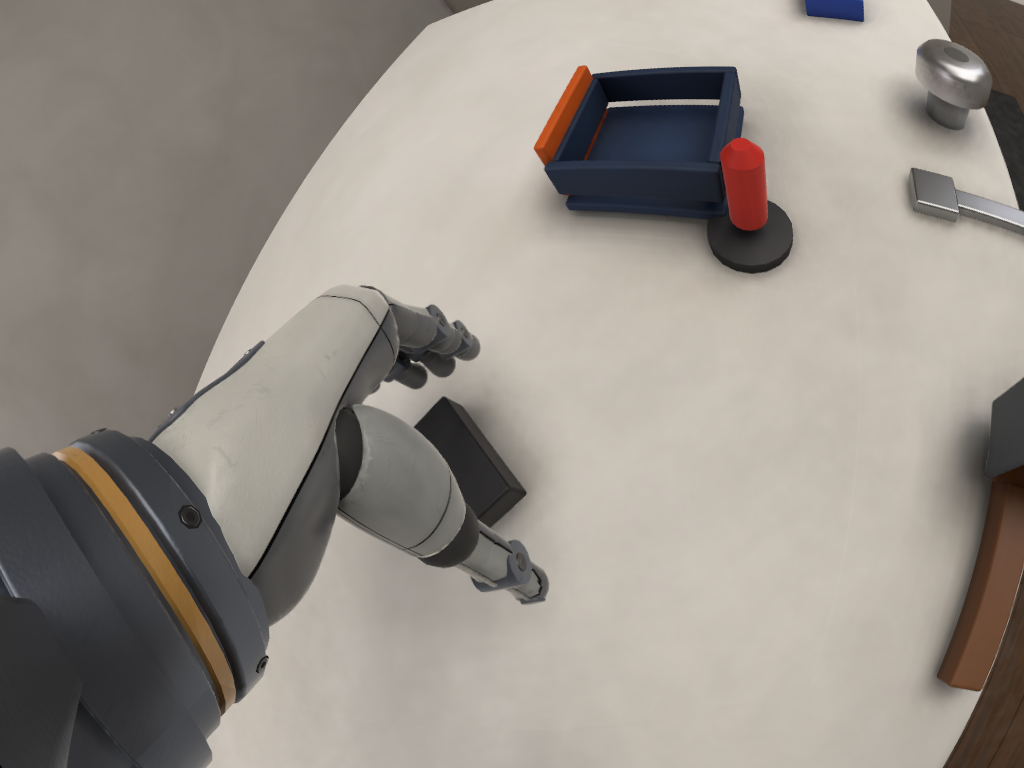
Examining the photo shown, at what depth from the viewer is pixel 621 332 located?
243 millimetres

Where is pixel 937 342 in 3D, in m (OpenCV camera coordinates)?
(0.217, -0.021, 0.150)

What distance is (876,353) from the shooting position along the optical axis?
0.17 metres

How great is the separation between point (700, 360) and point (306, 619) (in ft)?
1.08

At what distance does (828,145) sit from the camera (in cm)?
21.1

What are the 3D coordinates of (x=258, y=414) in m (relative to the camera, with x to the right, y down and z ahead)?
(-0.048, 0.006, 0.073)

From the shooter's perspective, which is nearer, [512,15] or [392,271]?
[392,271]

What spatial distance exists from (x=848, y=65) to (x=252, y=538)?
1.490ft

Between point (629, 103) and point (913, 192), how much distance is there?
23.2cm

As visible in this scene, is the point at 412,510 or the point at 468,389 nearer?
the point at 412,510

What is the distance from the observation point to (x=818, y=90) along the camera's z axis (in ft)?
0.74

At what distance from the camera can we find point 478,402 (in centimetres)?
27.3

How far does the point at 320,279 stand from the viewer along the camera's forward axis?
430 millimetres

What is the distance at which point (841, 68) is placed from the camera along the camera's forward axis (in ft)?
0.72

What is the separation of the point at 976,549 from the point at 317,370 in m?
0.27

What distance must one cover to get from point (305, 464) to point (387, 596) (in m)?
0.22

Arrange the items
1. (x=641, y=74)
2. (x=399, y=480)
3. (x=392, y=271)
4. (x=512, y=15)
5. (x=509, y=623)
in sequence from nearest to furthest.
(x=399, y=480)
(x=509, y=623)
(x=641, y=74)
(x=392, y=271)
(x=512, y=15)

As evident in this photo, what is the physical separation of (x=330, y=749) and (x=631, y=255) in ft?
1.35

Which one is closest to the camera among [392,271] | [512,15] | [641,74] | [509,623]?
[509,623]

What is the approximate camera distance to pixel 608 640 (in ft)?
0.61

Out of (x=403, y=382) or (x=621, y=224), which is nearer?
(x=403, y=382)

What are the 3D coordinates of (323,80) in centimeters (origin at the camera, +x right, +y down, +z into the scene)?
(-80.8, -130.1, 145.7)

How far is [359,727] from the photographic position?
0.746 feet
